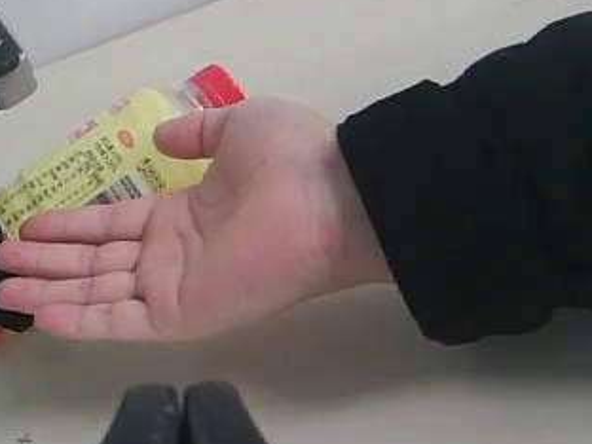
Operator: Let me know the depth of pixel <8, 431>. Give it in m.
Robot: 0.446
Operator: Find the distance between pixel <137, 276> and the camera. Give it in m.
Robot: 0.366
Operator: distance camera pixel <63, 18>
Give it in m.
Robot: 0.735
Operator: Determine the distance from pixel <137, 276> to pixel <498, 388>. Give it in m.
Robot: 0.140
